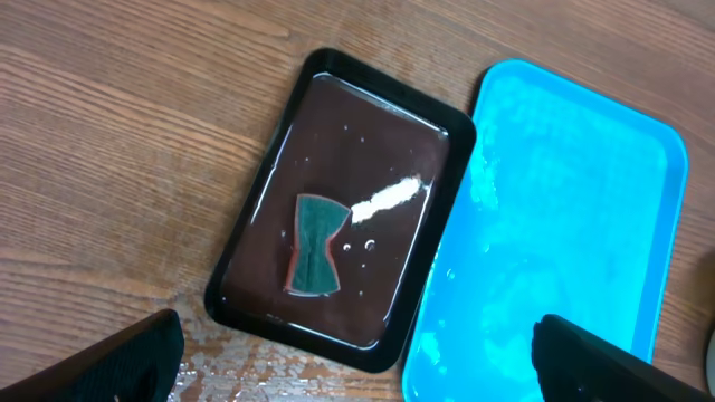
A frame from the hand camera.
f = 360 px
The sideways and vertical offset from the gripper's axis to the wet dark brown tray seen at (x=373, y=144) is 1.6 centimeters right and 4.2 centimeters down.
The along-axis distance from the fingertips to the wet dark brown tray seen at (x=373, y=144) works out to 30.0 centimeters.
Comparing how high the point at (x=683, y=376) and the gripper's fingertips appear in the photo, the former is lower.
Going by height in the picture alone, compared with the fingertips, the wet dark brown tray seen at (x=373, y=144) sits higher.
